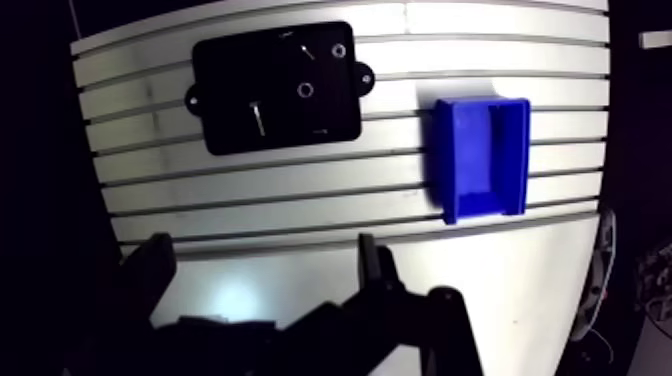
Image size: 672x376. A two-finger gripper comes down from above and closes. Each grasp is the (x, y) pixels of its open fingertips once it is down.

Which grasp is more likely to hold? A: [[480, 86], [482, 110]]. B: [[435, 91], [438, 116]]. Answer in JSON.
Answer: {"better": "A", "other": "finger_hits_object"}

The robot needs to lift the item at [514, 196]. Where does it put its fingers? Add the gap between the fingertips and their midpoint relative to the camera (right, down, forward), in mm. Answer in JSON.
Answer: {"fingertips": [[431, 163], [464, 160]], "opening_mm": 43, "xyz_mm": [143, -45, 458]}

